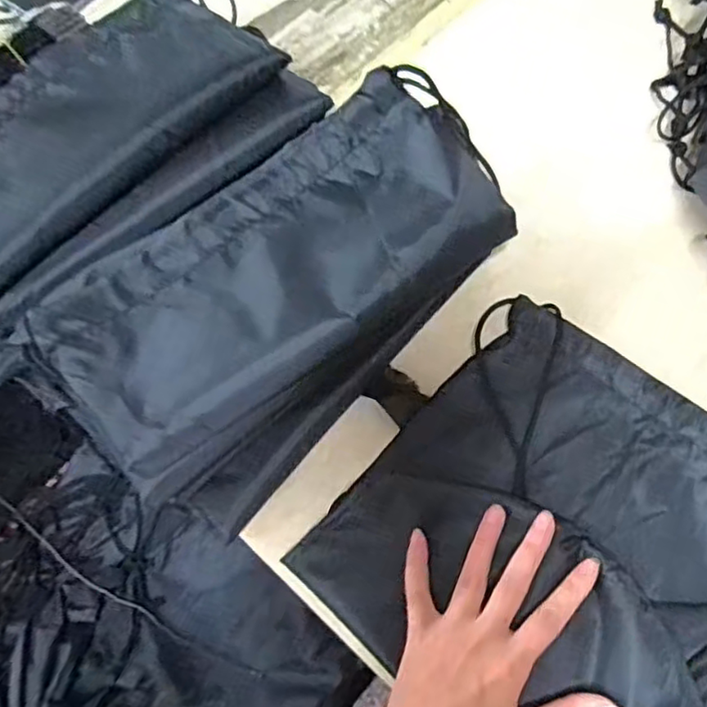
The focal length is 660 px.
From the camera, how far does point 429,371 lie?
1.516 ft

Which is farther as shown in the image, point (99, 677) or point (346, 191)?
point (99, 677)

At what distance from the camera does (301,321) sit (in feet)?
1.281

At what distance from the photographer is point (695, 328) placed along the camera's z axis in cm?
44.1

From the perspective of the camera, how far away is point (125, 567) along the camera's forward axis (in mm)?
841

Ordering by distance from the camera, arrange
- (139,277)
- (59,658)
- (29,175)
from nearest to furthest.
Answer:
(139,277), (29,175), (59,658)

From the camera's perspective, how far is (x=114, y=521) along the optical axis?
0.860 meters

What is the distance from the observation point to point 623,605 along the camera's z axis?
35.7cm

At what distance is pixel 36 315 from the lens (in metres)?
0.397

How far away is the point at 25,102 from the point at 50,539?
55.3cm

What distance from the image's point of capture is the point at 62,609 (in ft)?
2.625

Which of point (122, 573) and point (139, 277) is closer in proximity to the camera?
point (139, 277)

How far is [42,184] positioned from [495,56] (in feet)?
1.240

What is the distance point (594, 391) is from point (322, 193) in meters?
0.218

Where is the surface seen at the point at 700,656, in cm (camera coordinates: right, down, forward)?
(20.5, 18.0, 34.7)

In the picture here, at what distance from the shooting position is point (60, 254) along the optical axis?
0.461m

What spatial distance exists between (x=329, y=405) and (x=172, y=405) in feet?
0.369

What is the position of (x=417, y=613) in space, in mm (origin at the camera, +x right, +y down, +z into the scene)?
(40, 154, 376)

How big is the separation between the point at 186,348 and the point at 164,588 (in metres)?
0.541

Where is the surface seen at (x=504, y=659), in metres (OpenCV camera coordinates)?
(0.083, 0.167, 0.336)

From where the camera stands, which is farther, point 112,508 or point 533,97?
point 112,508

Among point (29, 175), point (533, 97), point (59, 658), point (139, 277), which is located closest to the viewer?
point (139, 277)

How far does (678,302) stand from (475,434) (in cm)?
18.5
